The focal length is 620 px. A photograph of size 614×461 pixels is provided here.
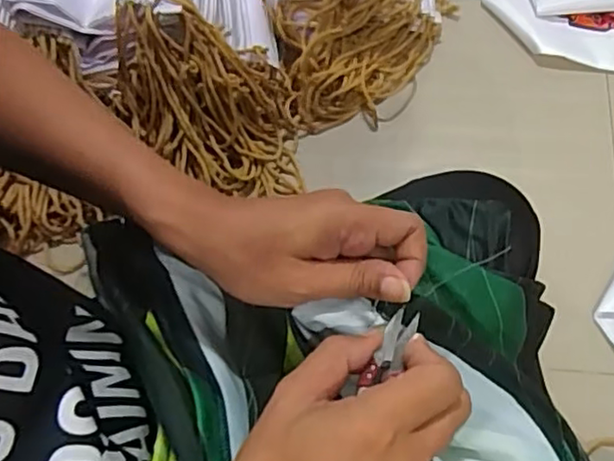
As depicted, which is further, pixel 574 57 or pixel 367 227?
pixel 574 57

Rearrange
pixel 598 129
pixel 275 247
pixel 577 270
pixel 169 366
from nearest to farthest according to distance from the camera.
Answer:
pixel 275 247 → pixel 169 366 → pixel 577 270 → pixel 598 129

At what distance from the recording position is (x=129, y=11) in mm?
677

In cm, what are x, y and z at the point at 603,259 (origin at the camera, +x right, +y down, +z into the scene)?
(32.0, 3.3, 63.7)

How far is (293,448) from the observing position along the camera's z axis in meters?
0.31

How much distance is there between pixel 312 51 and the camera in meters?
0.73

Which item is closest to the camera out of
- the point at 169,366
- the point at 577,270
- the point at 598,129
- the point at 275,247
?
the point at 275,247

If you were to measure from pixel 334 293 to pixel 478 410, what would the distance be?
0.640 ft

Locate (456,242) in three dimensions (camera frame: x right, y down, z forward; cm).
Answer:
(12.8, 1.0, 51.8)

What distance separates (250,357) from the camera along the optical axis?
0.43m

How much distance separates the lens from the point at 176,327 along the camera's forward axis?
43.2 cm

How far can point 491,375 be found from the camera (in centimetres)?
45.9

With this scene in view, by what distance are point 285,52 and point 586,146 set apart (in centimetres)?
40.3

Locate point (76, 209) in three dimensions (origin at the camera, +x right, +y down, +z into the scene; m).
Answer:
(-0.253, -0.027, 0.745)

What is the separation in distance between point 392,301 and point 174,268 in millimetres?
183

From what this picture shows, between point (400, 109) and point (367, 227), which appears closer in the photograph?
point (367, 227)

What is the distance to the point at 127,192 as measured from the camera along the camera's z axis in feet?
1.28

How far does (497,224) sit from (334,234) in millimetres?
214

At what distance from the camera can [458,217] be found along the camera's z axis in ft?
1.70

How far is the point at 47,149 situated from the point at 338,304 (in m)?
0.20

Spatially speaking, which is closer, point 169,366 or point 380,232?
point 380,232

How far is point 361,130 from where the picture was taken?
75.4 centimetres

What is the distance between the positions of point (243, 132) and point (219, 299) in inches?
12.11
